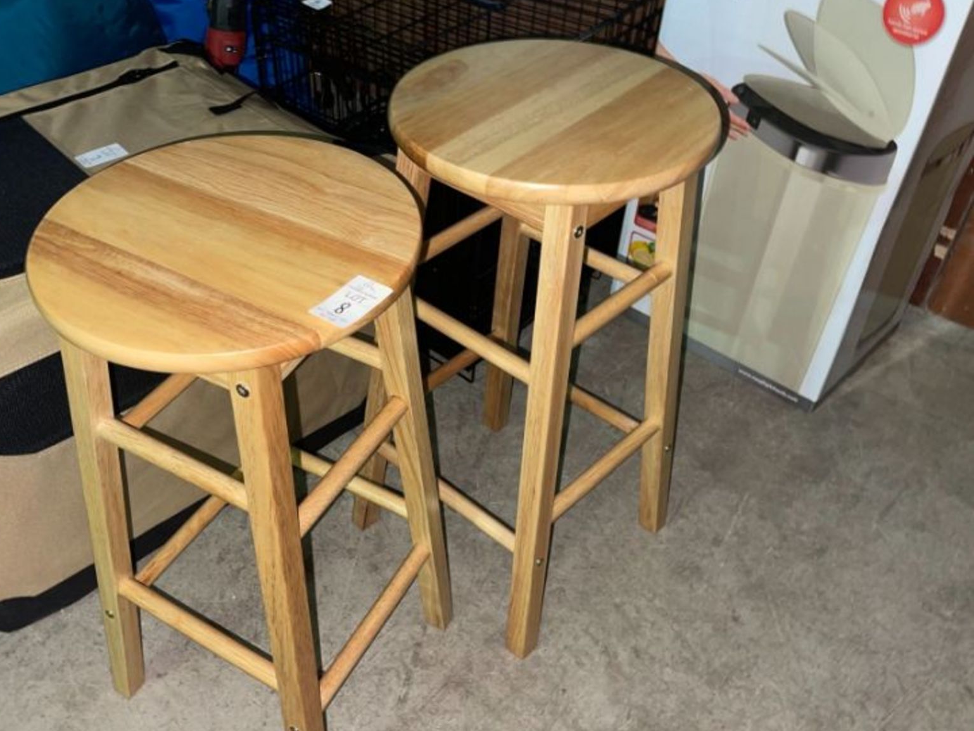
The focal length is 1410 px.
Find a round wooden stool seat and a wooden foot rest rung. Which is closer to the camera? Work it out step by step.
Round wooden stool seat: at (223, 251), depth ~ 124.7 cm
Wooden foot rest rung: at (371, 624), depth ~ 145.4 cm
Depths: 124.7 < 145.4
Answer: round wooden stool seat
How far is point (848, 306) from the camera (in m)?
1.808
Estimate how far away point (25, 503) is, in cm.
155.2
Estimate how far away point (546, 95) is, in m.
1.413
